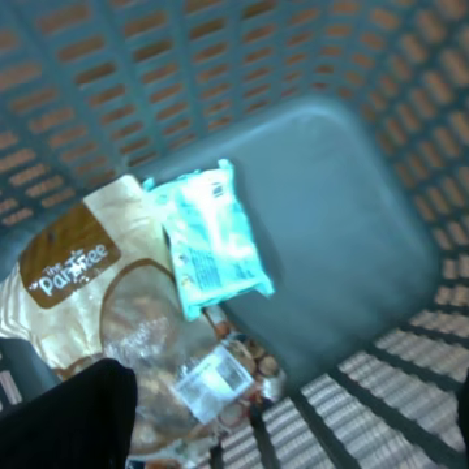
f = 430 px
What forward advance puts the fingertips level with the basket @ [461, 138]?
[A] 339 millimetres
[B] 161 millimetres
[C] 111 millimetres
[D] 234 millimetres
Answer: [D]
What's the distance from my viewpoint to the teal packet @ [218, 266]?
[A] 343 millimetres
[B] 169 millimetres
Answer: [A]
Relative to the hand, does the teal packet @ [218, 266] fall on the left or right?
[A] left
[B] right
Answer: [A]
In this picture, the basket @ [461, 138] is left of the gripper or right?
[A] left
[B] right
Answer: [B]
